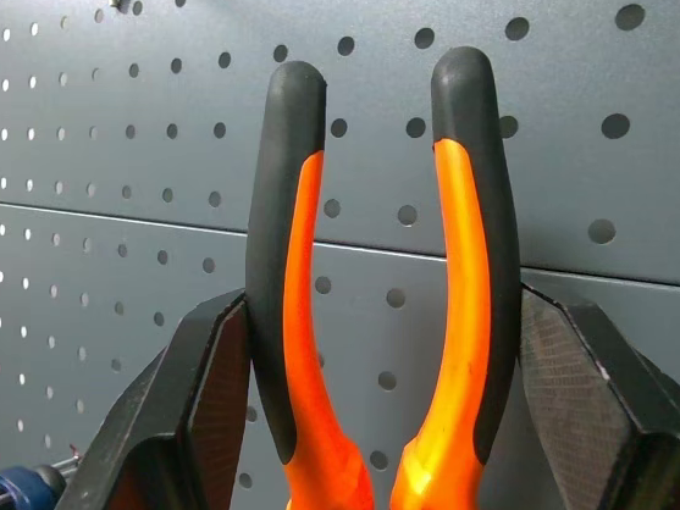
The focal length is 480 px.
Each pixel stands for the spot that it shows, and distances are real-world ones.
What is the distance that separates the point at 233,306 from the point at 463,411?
44 millimetres

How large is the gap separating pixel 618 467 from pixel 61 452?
0.249 m

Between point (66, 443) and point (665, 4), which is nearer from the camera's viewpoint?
point (665, 4)

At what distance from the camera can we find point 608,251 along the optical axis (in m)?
0.117

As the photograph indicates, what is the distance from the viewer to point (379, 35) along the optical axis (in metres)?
0.144

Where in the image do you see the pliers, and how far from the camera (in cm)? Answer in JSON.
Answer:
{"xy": [465, 294], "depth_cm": 8.3}

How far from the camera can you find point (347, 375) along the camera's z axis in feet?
0.496

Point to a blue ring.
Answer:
[14,502]

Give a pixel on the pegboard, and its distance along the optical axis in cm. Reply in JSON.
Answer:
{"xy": [98, 148], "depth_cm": 20.9}

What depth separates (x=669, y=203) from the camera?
0.111 m

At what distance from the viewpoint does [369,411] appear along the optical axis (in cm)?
14.7

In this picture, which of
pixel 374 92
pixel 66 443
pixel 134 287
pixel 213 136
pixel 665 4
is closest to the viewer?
pixel 665 4

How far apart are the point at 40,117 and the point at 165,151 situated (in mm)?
92

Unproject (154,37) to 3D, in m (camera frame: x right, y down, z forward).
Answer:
(-0.074, -0.086, 0.190)

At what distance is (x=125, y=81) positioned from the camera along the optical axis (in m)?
0.199

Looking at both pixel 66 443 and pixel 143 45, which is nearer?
pixel 143 45

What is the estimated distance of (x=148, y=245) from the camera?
19.4cm

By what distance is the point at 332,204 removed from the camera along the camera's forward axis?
15.3 cm

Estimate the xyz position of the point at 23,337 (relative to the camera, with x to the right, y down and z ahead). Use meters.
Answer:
(-0.162, 0.042, 0.243)

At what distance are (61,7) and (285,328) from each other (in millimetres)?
222
